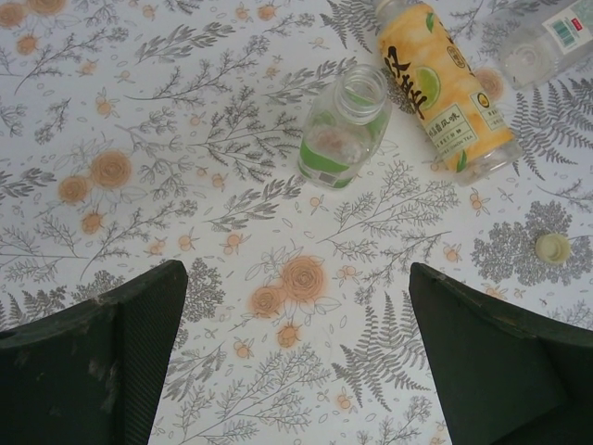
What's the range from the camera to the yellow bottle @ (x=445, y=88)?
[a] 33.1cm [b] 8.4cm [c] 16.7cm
a

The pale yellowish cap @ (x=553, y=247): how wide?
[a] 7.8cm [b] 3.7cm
b

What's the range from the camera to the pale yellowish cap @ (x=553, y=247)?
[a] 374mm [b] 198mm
a

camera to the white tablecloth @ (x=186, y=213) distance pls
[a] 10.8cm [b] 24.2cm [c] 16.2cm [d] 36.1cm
d

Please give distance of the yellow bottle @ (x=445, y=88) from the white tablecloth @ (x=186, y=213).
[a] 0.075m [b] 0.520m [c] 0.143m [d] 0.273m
d

